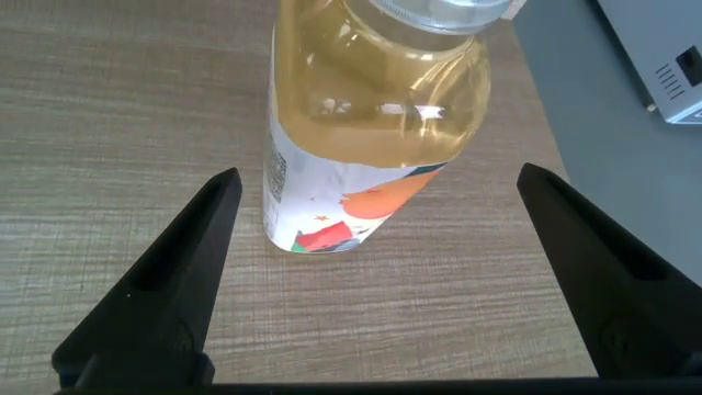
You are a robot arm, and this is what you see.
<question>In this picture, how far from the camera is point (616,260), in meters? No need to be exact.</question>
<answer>0.08 m</answer>
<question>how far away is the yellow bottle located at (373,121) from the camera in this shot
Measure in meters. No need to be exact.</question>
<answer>0.09 m</answer>
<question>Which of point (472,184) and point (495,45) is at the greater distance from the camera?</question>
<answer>point (495,45)</answer>
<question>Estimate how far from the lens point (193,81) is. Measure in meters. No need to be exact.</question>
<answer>0.24 m</answer>
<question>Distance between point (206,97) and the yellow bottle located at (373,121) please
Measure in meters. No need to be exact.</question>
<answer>0.18 m</answer>
